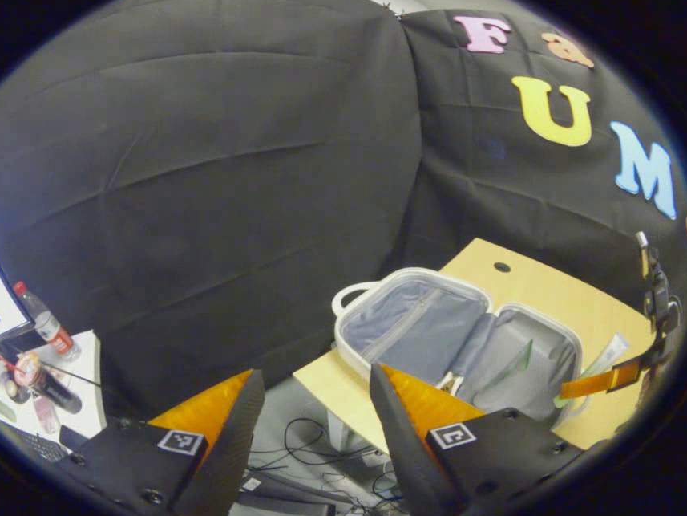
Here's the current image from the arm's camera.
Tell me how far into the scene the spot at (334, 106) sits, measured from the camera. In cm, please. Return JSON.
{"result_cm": 79.1}
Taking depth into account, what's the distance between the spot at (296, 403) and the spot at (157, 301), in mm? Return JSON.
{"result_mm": 859}
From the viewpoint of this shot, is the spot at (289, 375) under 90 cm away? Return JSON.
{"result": false}
